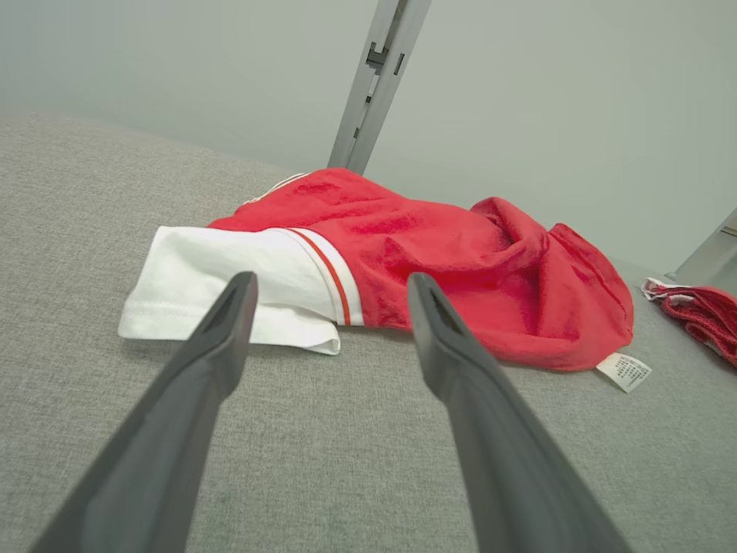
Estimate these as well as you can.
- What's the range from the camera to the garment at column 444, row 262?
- 0.273 m
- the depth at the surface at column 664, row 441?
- 0.283 m
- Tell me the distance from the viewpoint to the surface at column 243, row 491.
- 0.156 m
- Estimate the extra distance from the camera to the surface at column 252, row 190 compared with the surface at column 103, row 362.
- 0.175 m
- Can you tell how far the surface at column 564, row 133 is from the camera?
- 0.792 m
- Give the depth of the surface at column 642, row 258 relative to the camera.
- 1.062 m
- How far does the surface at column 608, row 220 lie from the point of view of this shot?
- 0.957 m
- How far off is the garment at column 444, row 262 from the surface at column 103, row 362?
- 0.217 m
